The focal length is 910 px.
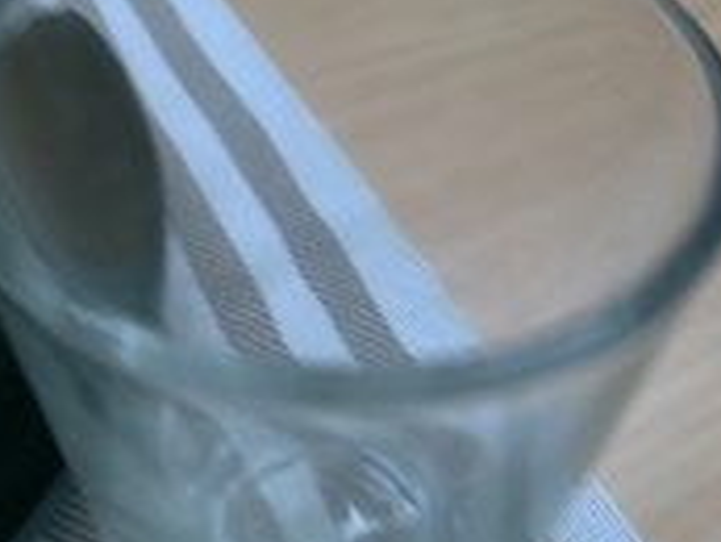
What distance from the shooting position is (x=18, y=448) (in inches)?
5.77

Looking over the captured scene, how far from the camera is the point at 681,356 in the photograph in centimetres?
19.2

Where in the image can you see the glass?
(331,310)

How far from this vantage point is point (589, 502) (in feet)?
0.553

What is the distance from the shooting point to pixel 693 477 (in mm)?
174

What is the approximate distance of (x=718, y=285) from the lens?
205mm

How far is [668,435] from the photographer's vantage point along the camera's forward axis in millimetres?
179

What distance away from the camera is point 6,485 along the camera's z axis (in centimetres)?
14.2
